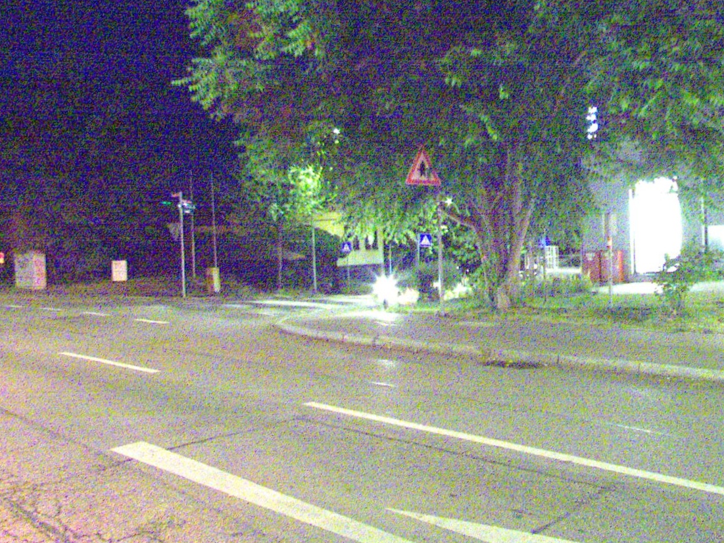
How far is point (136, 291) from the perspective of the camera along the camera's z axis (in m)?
31.7

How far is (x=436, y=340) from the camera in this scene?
9.78 m

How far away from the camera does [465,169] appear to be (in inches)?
488

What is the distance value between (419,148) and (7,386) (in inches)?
339

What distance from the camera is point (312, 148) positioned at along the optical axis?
11917 mm

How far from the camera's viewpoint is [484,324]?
11.2 meters

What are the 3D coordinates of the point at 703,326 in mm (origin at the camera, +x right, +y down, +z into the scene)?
(5077, 807, 9215)

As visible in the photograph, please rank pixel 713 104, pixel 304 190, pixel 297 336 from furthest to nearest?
pixel 304 190 → pixel 297 336 → pixel 713 104

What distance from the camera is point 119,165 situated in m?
33.4

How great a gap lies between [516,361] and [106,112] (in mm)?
27440

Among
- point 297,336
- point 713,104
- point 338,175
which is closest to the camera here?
point 713,104

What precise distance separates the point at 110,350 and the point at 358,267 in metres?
35.3

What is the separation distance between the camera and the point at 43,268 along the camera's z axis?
31727 mm

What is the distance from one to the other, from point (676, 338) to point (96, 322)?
13.1 metres

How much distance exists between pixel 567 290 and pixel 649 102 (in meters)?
12.0

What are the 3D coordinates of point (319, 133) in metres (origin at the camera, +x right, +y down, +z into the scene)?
(-0.71, -2.35, 11.70)

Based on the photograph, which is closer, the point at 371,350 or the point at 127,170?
the point at 371,350

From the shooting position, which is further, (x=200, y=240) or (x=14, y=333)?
(x=200, y=240)

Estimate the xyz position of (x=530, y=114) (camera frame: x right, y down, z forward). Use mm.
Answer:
(2607, -2348, 9821)

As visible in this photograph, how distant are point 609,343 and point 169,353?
259 inches

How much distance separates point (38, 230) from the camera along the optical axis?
32.0 meters

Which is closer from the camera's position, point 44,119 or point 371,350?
point 371,350

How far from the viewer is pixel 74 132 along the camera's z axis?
31.4 meters
